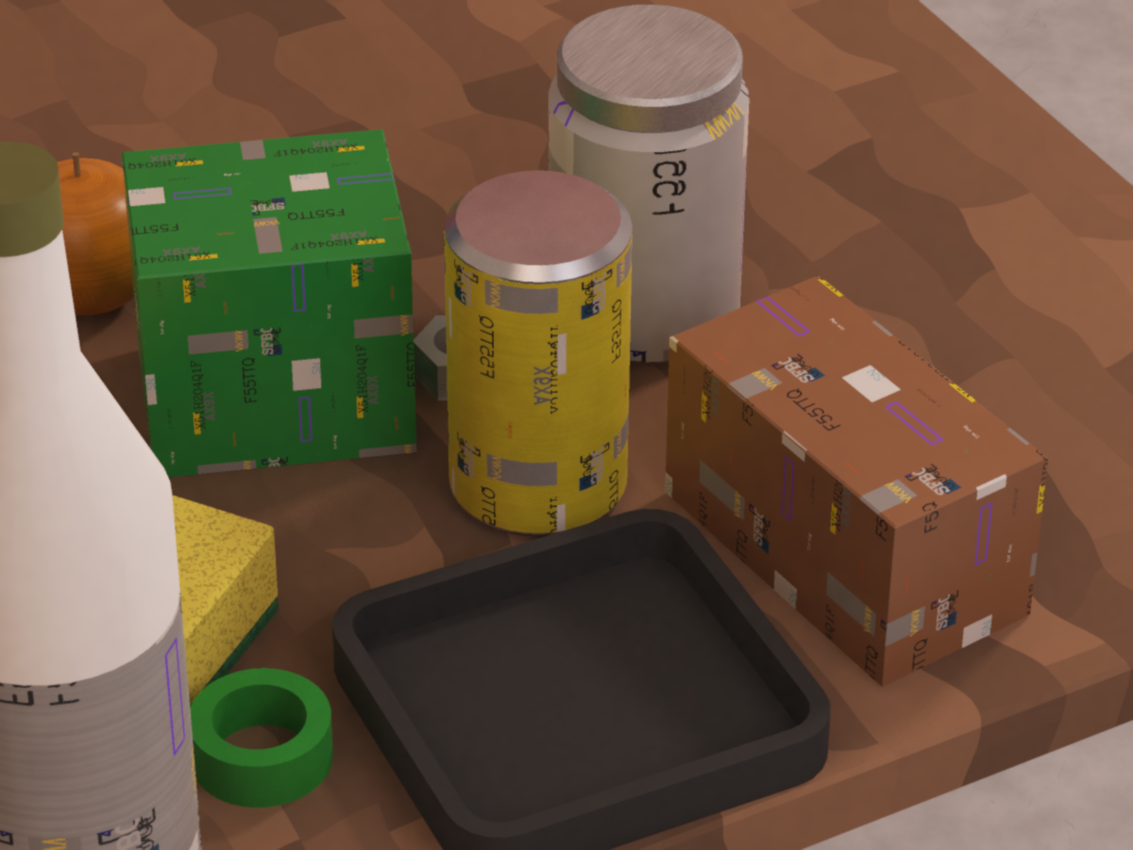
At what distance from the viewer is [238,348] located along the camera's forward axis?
4.252 ft

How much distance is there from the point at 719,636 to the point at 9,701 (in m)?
0.317

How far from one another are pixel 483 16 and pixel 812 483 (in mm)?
424

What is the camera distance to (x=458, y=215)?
1.250m

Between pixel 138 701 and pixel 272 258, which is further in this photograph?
pixel 272 258

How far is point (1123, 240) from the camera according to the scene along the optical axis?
145.1cm

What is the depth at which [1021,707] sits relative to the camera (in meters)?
1.234

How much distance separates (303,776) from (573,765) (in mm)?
91

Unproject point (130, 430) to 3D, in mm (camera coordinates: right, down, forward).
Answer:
(-124, 1, 1015)

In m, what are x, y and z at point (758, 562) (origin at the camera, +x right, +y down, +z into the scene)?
(0.069, 0.049, 1.281)

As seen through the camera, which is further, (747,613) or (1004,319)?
(1004,319)

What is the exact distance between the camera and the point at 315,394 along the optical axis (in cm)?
131.5

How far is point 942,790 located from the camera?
1237 mm

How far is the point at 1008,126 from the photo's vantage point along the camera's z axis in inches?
59.69

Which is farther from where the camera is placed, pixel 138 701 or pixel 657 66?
pixel 657 66

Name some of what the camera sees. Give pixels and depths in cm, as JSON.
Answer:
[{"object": "box", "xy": [272, 302], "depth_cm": 128.6}, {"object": "tray", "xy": [580, 688], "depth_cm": 123.4}]

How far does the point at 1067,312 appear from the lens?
1412mm

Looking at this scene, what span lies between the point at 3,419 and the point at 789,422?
345mm
